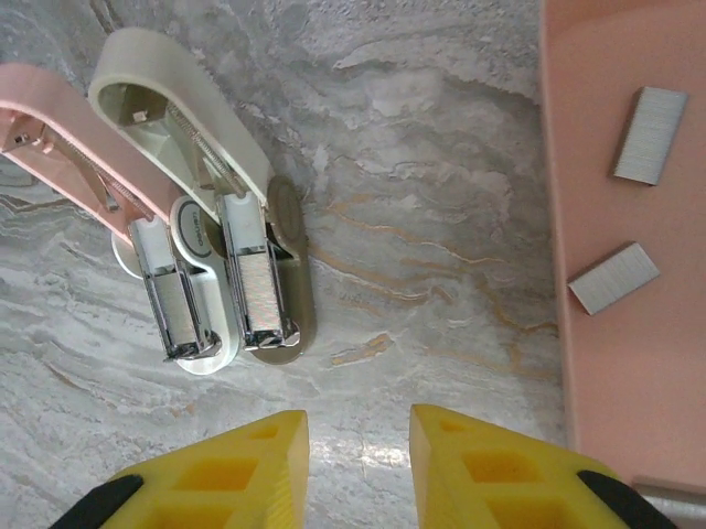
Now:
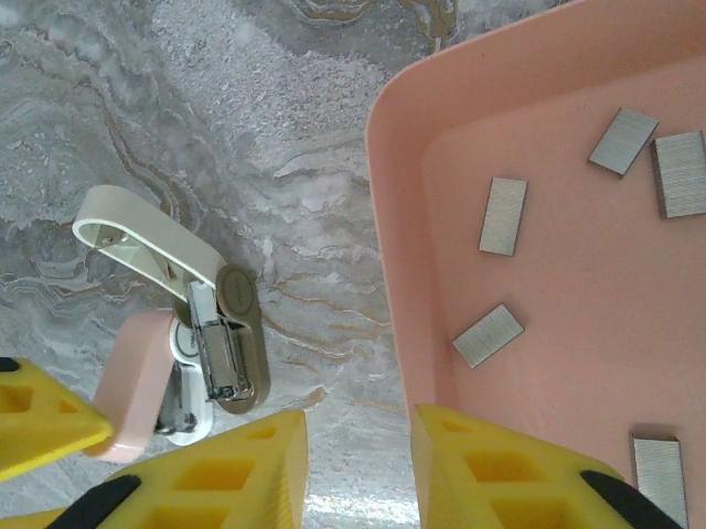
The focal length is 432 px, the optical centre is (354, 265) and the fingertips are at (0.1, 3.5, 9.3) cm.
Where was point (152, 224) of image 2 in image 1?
[201, 100]
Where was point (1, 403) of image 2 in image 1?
out of view
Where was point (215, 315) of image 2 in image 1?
[260, 240]
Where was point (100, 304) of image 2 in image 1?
[73, 223]
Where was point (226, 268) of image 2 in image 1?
[277, 179]
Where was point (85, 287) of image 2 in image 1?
[49, 199]
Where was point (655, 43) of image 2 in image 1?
out of view
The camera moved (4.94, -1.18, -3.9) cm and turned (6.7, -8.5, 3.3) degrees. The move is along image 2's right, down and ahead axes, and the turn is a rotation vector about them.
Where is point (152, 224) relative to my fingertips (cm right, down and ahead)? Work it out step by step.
Same point in image 1: (201, 100)
Lens distortion: small
Without the rotation = (201, 100) rotated by (-6.7, 8.5, -3.3) degrees = (267, 168)
Parallax in x = 267 − 152 = 115 px
Pixels from centre = 267 − 354 = -87 px
Depth = (focal length × move right − pixels from centre × move ahead) / parallax = (432 × 4.94 − (-87) × (-3.9)) / 115 = (2134.08 − 339.3) / 115 = 1794.78 / 115 = 15.6 cm
Right of the camera = (x − centre x) × depth / focal length = (152 − 354) × 15.6 / 432 = -7.3 cm
Down from the camera = (y − centre y) × depth / focal length = (224 − 265) × 15.6 / 432 = -1.5 cm
Offset = (right, down, depth) − fingertips = (-7.3, -1.5, 15.6) − (0.1, 3.5, 9.3) = (-7.4, -5.0, 6.3) cm
Would the fingertips close on that exact spot? no
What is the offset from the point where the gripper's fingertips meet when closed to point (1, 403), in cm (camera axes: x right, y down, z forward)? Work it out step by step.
Same point in image 1: out of view, so can't triangulate
Depth by eye ≈ 13.8 cm
Right of the camera ≈ -11.4 cm
Down from the camera ≈ 4.5 cm
Offset = (right, down, depth) − fingertips = (-11.4, 4.5, 13.8) − (0.1, 3.5, 9.3) = (-11.5, 1.0, 4.5) cm
Would the fingertips close on that exact spot? no
